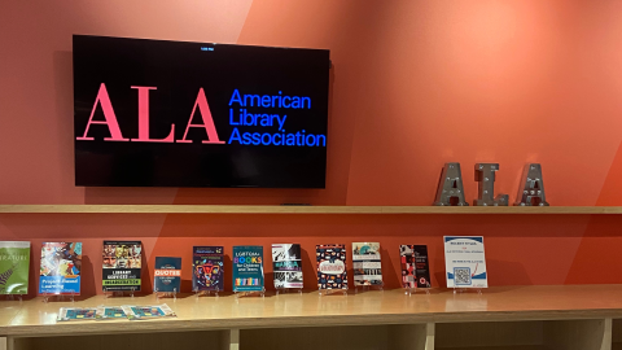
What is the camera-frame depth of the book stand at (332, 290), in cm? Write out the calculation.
Opposite edges: (318, 289), (347, 290)
Actual size parallel to the image plane ≈ 16.1 cm
Size in the image = sqrt((347 - 318)^2 + (290 - 289)^2) = 29 px
Focal length ≈ 550 px
Depth = focal length * actual size / size in the image = 550 * 16.1 / 29 = 305.3 cm
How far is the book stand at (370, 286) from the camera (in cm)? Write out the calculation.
Opposite edges: (354, 288), (383, 284)
Actual size parallel to the image plane ≈ 16.6 cm
Size in the image = sqrt((383 - 354)^2 + (288 - 284)^2) = 29 px
Depth = focal length * actual size / size in the image = 550 * 16.6 / 29 = 314.8 cm
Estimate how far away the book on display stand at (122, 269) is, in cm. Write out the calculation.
Opposite edges: (122, 240), (122, 291)
Actual size parallel to the image plane ≈ 26.6 cm
Size in the image = 291 - 240 = 51 px
Depth = focal length * actual size / size in the image = 550 * 26.6 / 51 = 286.9 cm
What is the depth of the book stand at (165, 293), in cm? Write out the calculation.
Opposite edges: (154, 293), (177, 291)
Actual size parallel to the image plane ≈ 12.1 cm
Size in the image = sqrt((177 - 154)^2 + (293 - 291)^2) = 23 px
Depth = focal length * actual size / size in the image = 550 * 12.1 / 23 = 289.3 cm
